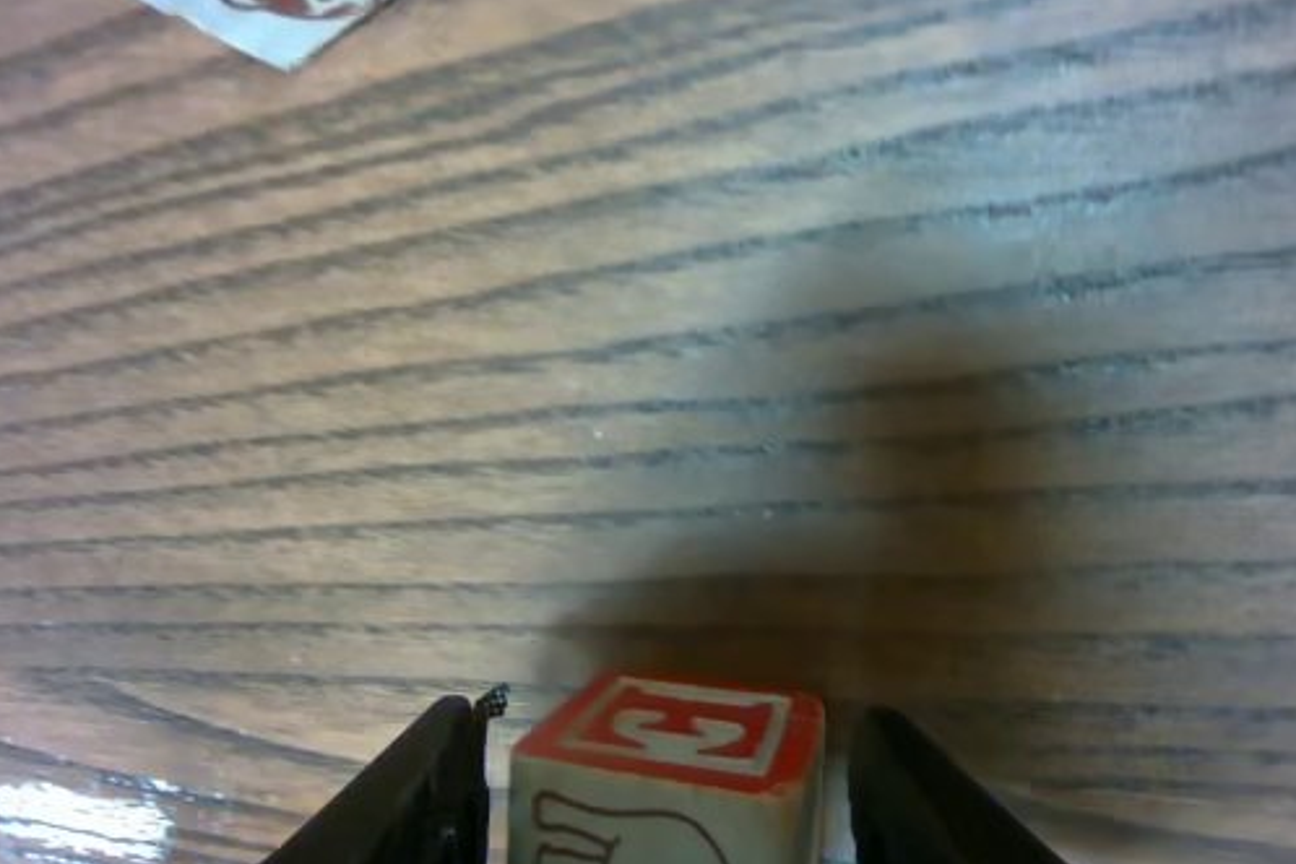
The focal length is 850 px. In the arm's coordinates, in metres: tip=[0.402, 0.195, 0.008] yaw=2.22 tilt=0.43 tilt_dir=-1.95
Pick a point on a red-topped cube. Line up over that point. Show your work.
Red-topped cube: pixel (657, 742)
Where the gripper would land: (688, 749)
Offset right in the image ≈ -0.001 m
Offset up in the image ≈ 0.003 m
Image right, in the arm's axes = (cos(yaw), sin(yaw)) = (cos(2.22), sin(2.22)) = (-0.605, 0.797)
Image up, in the arm's axes = (-sin(yaw), cos(yaw)) = (-0.797, -0.605)
Move = offset right * image right + offset up * image up = -0.001 * (-0.605, 0.797) + 0.003 * (-0.797, -0.605) = (-0.002, -0.003) m
Target = tip + move = (0.402, 0.195) + (-0.002, -0.003) = (0.400, 0.192) m
Length of the move = sqrt((-0.002)^2 + (-0.003)^2) = 0.004 m
Lined up already (within 0.02 m)? 0.004 < 0.02, so yes
